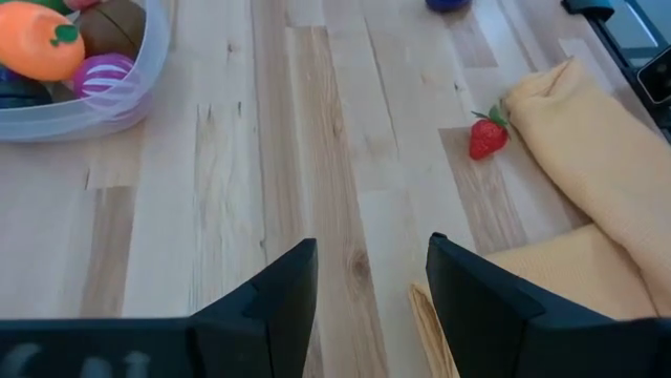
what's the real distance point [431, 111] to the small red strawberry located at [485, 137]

Approximately 0.060m.

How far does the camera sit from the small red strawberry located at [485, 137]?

0.290m.

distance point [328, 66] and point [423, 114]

Looks like 0.107m.

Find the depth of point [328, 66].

0.343m from the camera.

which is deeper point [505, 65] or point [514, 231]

Point [505, 65] lies farther out.

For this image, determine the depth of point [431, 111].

About 0.328m.

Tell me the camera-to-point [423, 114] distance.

Approximately 0.325m.

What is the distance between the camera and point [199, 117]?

Estimated at 0.304m.

